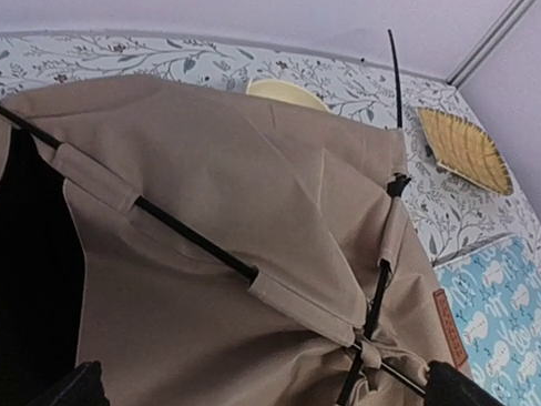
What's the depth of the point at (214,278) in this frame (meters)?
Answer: 0.227 m
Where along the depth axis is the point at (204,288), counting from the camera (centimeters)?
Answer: 22.9 cm
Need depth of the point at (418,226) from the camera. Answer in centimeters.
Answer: 46.8 cm
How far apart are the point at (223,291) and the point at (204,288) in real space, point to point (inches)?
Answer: 0.5 in
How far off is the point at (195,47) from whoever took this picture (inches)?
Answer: 19.0 in
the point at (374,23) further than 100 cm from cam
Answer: no
